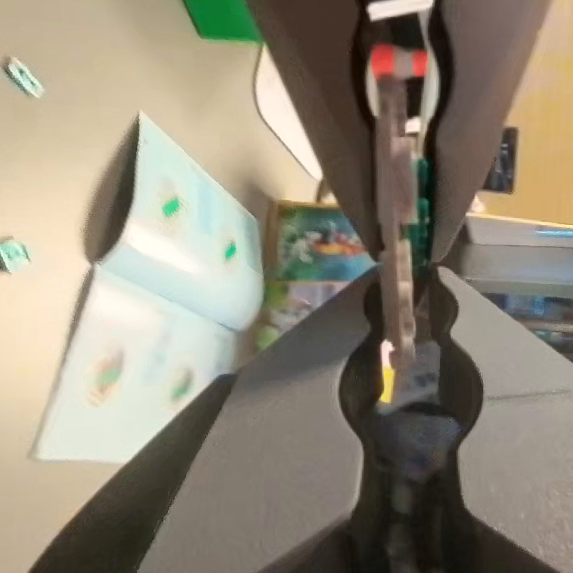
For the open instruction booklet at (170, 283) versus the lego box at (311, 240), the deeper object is the lego box.
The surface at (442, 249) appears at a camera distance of 5 inches.
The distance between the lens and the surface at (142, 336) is 17 inches.
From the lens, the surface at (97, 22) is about 16 inches away.
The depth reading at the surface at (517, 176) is 21 inches.
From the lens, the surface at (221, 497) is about 3 inches away.
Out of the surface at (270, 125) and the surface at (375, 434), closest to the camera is the surface at (270, 125).
